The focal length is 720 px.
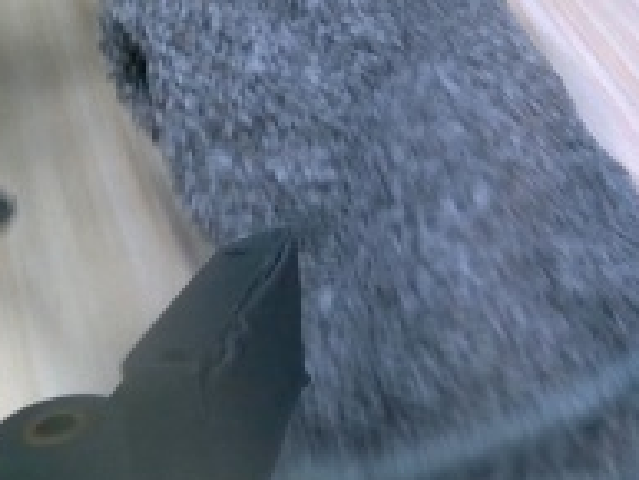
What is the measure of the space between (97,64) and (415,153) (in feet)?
0.418

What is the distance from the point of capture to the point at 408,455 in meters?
0.127

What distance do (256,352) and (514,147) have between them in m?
0.083

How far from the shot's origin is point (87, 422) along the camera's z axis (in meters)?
0.068

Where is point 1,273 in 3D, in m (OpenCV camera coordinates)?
(-0.080, 0.009, 0.203)

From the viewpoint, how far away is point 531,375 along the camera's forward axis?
4.93 inches

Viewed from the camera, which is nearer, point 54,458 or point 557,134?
point 54,458

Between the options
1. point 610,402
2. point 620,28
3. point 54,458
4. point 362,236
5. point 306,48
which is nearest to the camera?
point 54,458

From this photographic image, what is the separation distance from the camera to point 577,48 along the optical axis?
19.4cm

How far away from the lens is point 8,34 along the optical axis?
0.249m

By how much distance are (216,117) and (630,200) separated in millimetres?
88

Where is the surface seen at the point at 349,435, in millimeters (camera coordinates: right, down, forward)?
(6, 33, 124)

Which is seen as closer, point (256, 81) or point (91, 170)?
point (256, 81)

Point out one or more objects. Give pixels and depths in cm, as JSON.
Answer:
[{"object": "sock", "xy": [408, 187], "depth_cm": 14.4}]

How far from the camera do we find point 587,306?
0.128 m

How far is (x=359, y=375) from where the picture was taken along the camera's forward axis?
0.130 meters

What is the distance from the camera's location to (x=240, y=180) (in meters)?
0.151

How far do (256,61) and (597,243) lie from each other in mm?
83
